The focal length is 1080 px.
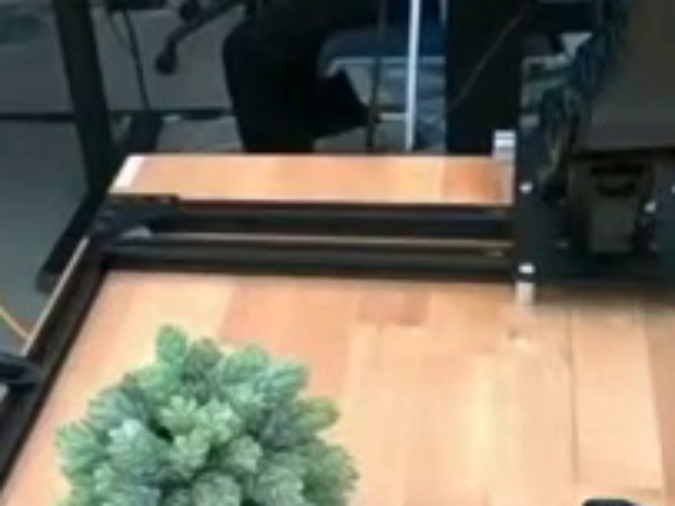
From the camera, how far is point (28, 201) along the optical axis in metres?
2.627

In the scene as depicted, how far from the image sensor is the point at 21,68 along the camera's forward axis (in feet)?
10.818

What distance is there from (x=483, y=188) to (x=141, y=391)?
1.440ft

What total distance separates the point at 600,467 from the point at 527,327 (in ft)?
0.437

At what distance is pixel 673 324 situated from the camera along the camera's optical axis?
0.741 meters

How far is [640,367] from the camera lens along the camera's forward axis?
707mm

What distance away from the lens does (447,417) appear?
67.4cm

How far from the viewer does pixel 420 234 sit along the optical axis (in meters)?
0.827

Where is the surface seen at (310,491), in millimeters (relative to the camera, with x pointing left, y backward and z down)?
(13, -508, 113)

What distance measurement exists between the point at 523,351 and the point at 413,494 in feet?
0.484

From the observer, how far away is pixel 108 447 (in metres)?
0.484

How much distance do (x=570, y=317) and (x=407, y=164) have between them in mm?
224

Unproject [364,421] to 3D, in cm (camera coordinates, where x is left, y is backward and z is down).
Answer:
(-1.5, -67.4, 10.5)

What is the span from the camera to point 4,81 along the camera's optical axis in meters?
3.233

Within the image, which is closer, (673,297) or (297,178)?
(673,297)

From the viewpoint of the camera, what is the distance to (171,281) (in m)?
0.813

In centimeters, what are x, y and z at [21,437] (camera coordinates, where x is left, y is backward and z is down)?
(20.3, -66.6, 11.8)

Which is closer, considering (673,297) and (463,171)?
(673,297)

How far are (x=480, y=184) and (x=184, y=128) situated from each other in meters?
2.053

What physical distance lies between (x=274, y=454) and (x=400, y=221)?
36.1 centimetres
